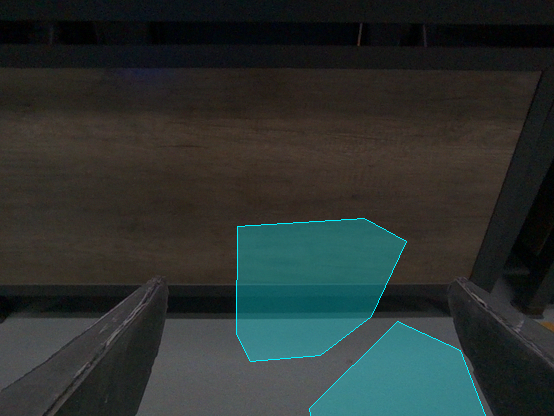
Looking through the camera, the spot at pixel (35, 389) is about 6 cm away.
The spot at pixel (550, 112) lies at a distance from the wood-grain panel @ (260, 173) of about 43 cm.
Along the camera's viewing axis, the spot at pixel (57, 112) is 49 cm out.
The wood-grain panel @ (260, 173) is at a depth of 54 cm.
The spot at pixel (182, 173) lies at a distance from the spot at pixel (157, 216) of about 10 cm.
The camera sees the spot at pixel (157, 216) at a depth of 58 cm.
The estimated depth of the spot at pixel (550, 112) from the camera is 49 cm.
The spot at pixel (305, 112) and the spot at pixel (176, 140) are 20 cm apart.
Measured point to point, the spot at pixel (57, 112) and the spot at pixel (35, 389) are 54 cm apart.
